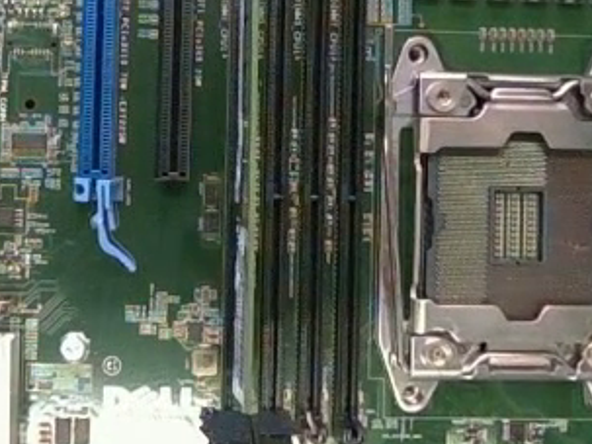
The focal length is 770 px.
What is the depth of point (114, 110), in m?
0.21
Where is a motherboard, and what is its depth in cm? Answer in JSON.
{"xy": [249, 53], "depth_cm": 21.3}
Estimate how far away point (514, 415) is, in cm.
21.6
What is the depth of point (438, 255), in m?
0.21
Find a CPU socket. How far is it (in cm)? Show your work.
Position in the image: (518, 243)
Opposite edges: (524, 77), (524, 378)
Apparent size = 378 - 77 = 301 px
True size ≈ 8.4 cm
Depth = focal length * true size / apparent size = 770 * 8.4 / 301 = 21.5 cm
